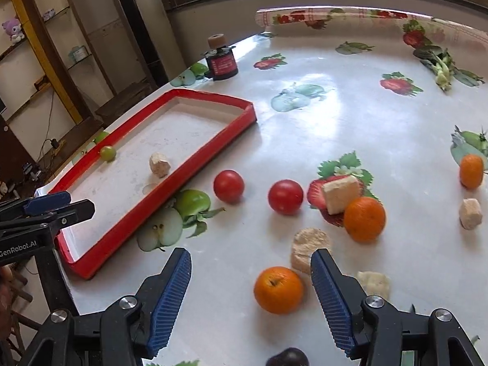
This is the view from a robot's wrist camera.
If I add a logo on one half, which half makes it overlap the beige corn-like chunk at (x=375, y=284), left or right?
Right.
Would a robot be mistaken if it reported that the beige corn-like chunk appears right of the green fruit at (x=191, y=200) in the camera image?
No.
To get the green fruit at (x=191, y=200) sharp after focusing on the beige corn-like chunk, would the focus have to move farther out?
Yes.
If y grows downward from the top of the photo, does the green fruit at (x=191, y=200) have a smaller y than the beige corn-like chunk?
Yes.
